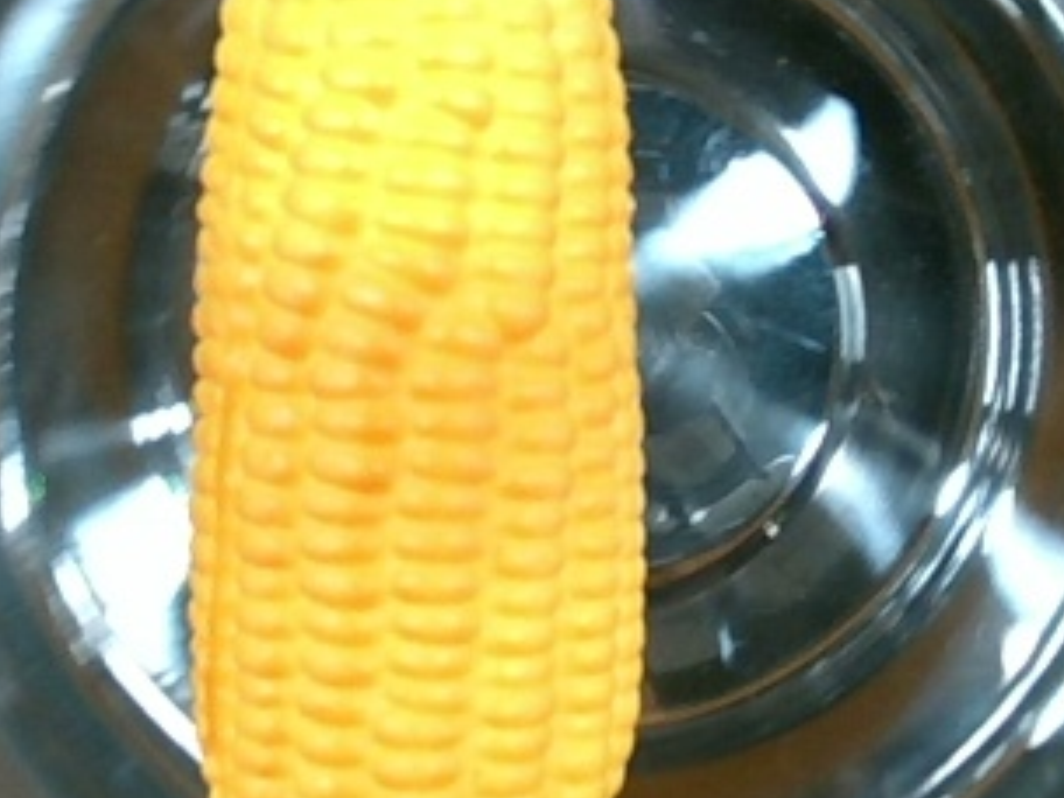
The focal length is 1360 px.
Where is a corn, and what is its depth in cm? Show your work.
Pixel: (414, 313)
Edges: (197, 398), (638, 398)
Apparent size = 638 - 197 = 441 px
True size ≈ 3.7 cm
Distance from the camera = focal length * true size / apparent size = 1360 * 3.7 / 441 = 11.4 cm
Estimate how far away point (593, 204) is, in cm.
11.0
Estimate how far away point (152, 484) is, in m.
0.242
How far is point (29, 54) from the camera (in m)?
0.231
